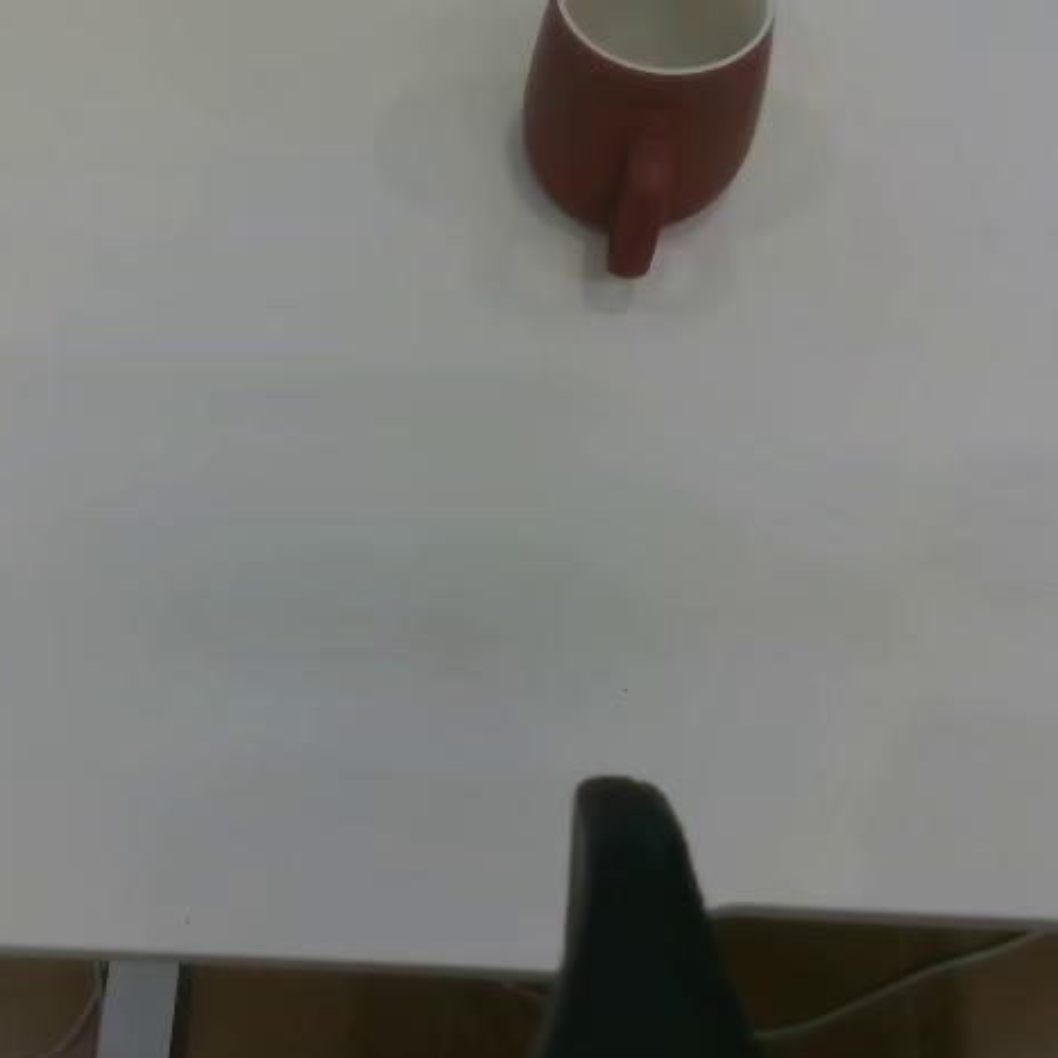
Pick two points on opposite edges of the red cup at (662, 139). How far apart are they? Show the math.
True size: about 8.5 cm
Edges: (524, 139), (751, 139)
Size in pixels = 751 - 524 = 227 px
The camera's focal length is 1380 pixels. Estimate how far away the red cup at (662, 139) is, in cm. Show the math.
Distance from the camera = focal length * true size / size in pixels = 1380 * 8.5 / 227 = 51.7 cm
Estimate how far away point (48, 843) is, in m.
0.44
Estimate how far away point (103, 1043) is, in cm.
106.1
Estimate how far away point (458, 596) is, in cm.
47.4
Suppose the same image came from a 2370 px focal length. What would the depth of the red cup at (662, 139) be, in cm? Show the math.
Distance from the camera = focal length * true size / size in pixels = 2370 * 8.5 / 227 = 88.7 cm
